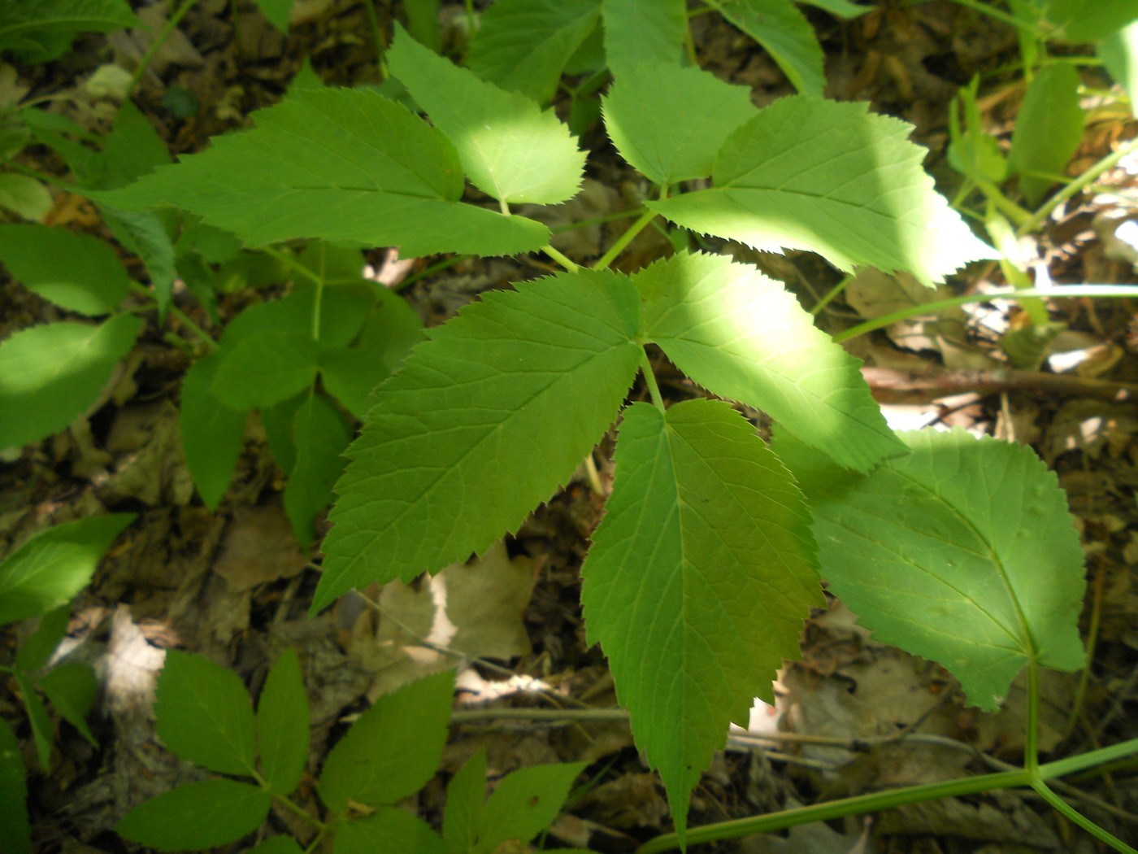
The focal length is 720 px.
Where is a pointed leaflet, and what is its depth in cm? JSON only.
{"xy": [336, 181], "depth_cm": 12.4}
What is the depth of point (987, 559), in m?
0.138
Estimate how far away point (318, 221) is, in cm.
11.9
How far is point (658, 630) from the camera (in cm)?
11.0
